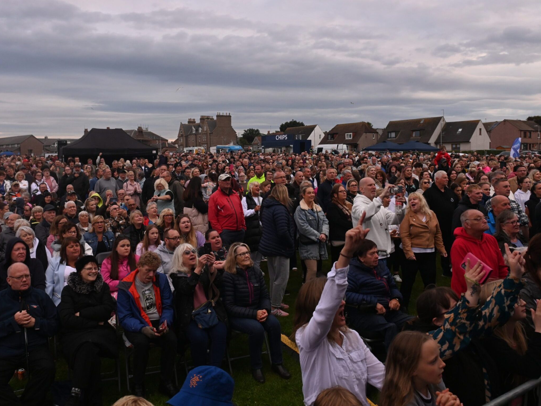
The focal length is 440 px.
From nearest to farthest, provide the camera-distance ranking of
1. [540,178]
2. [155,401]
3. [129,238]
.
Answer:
[155,401] < [129,238] < [540,178]

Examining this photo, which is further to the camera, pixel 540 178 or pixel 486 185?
pixel 540 178

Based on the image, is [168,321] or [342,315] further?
[168,321]

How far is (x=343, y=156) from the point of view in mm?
23737

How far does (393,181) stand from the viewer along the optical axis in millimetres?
12074

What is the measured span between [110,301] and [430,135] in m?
63.3

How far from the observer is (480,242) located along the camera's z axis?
16.0 ft

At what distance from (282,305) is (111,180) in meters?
6.17

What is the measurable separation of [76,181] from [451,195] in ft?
30.3

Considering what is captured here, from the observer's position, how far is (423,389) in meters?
2.55

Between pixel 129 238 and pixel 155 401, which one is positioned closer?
pixel 155 401

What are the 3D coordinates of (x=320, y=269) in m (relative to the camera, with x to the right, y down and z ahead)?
(0.91, 1.21, 8.13)

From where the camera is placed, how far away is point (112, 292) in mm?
5423

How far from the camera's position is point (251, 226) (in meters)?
7.49

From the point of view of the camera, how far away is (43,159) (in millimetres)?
17384

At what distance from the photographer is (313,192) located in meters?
6.75

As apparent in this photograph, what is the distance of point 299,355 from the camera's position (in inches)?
119

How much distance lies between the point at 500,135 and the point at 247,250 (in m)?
72.1

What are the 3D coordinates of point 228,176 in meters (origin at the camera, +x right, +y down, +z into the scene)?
(-0.68, -0.43, 7.17)

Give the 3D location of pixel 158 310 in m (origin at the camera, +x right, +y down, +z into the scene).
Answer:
(-1.26, 1.20, 4.92)

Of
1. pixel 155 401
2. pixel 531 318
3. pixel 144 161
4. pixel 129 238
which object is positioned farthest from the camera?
pixel 144 161

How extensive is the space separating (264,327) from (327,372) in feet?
7.42

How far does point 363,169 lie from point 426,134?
178 feet
